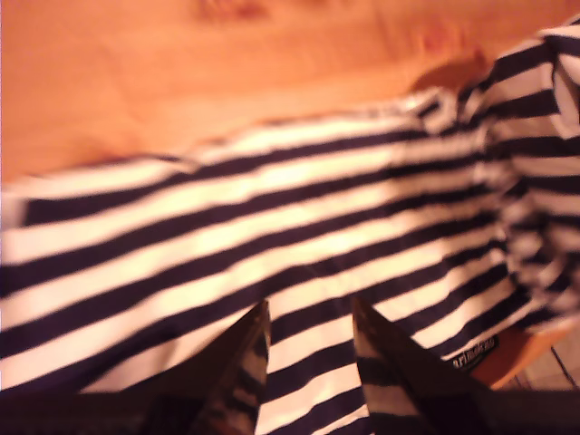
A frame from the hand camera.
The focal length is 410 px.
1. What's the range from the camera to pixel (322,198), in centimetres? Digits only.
24.6
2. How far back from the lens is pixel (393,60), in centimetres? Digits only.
29.4
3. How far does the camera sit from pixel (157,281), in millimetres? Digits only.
201
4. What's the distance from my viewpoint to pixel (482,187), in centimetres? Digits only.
29.2
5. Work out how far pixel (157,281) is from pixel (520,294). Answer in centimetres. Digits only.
24.4
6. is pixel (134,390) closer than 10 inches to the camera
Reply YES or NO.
YES
